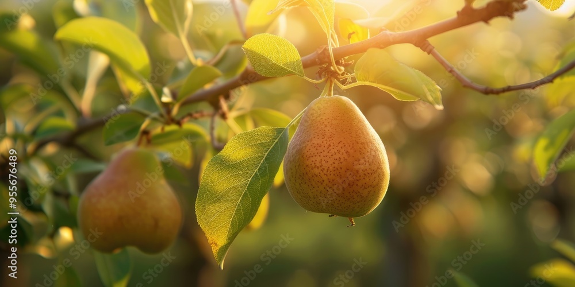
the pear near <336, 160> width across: 6.9 cm
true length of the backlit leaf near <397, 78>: 5.4 cm
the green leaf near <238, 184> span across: 4.1 cm
